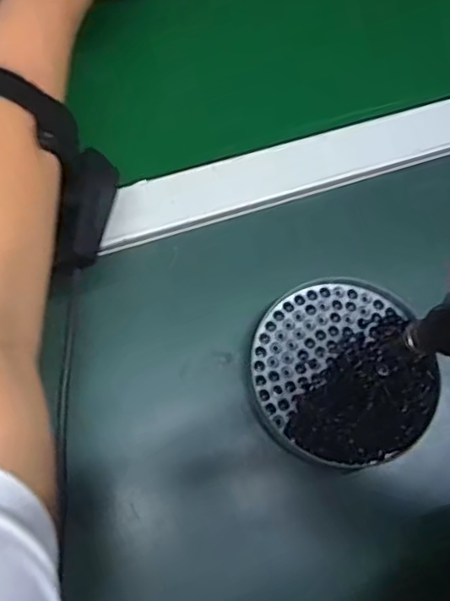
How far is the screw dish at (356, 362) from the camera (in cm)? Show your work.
Endpoints: (250, 373), (440, 374)
Actual size ~ 11.7 cm
Size in pixels = sqrt((440 - 250)**2 + (374 - 373)**2) = 190 px
Focal length ~ 590 px
Depth = focal length * actual size / size in pixels = 590 * 11.7 / 190 = 36.3 cm
